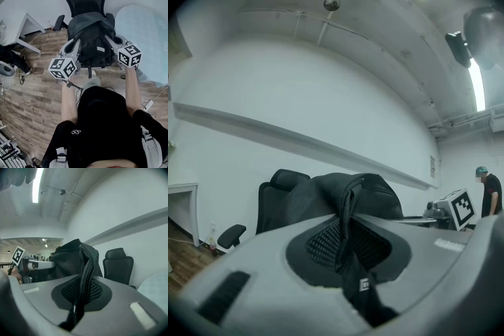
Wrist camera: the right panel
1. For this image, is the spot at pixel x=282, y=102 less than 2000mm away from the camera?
Yes.
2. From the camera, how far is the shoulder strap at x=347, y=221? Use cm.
Around 9.8cm.
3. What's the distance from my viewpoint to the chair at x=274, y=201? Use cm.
Around 78.6cm.
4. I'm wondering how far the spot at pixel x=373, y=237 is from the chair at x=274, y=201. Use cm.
Around 95.3cm.
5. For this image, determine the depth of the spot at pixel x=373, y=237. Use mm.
Around 68mm.
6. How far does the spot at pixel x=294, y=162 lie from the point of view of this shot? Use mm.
Around 961mm.
